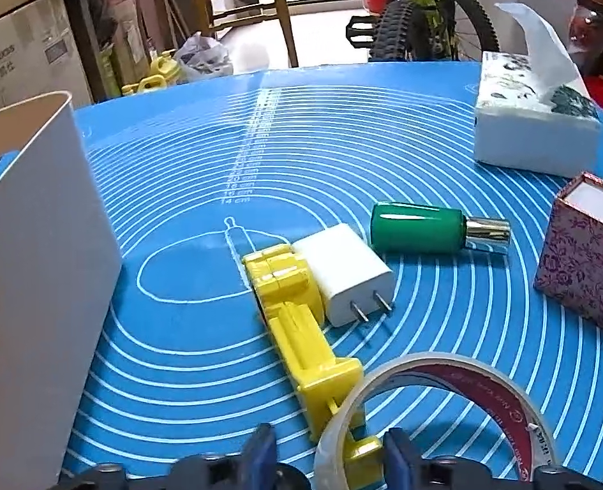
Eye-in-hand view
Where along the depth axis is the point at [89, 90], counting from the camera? 1148 millimeters.
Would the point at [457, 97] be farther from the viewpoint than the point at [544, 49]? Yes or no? Yes.
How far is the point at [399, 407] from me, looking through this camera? 190 millimeters.
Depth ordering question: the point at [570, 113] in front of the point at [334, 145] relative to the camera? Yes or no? Yes.
